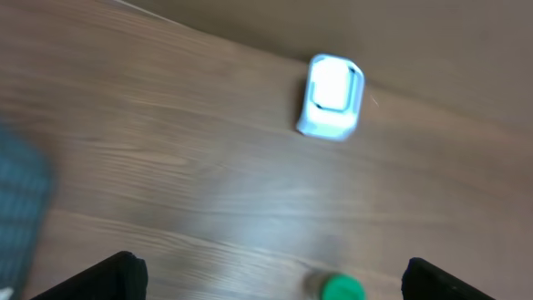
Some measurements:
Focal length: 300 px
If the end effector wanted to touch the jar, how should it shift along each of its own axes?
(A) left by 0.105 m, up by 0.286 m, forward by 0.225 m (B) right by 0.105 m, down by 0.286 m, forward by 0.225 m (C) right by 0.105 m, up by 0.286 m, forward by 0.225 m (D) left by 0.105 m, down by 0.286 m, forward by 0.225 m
(B) right by 0.105 m, down by 0.286 m, forward by 0.225 m
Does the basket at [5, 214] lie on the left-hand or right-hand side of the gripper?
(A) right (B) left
(B) left
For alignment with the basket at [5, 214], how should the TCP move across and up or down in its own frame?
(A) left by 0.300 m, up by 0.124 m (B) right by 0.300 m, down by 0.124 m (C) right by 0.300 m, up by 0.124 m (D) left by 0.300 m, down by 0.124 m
(D) left by 0.300 m, down by 0.124 m
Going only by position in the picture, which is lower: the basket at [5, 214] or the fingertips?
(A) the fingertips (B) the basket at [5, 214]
(A) the fingertips
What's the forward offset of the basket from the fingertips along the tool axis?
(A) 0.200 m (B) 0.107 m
(A) 0.200 m
